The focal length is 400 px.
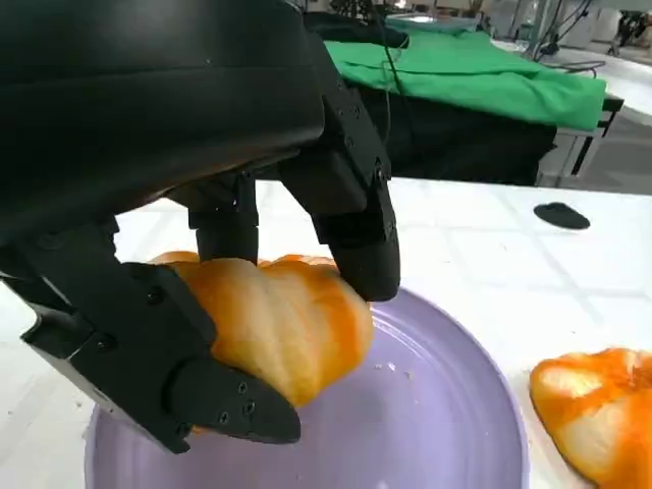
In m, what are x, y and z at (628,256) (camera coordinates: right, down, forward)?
(0.282, 0.010, 0.377)

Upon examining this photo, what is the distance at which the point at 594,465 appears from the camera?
0.180 m

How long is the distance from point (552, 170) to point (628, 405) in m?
0.565

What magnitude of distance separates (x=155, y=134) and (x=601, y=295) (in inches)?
14.22

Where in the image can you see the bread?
[280,321]

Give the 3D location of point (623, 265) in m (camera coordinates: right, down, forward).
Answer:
(0.267, 0.018, 0.362)

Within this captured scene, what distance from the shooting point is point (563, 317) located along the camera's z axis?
294 mm

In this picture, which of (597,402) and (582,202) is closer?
(597,402)

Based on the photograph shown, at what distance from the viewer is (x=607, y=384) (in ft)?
0.677

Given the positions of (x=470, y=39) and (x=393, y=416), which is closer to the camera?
(x=393, y=416)

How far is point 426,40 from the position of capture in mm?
951

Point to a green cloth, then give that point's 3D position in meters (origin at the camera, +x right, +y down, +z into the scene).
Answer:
(480, 71), at (0.237, -0.278, 0.633)

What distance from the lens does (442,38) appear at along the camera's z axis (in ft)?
3.318

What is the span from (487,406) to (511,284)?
14.8 cm

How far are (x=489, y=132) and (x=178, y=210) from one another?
1.610 feet

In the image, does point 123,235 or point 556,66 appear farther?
point 556,66

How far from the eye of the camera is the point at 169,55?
2.43 inches

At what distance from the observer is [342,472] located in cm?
18.3

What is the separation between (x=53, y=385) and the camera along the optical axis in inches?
8.39
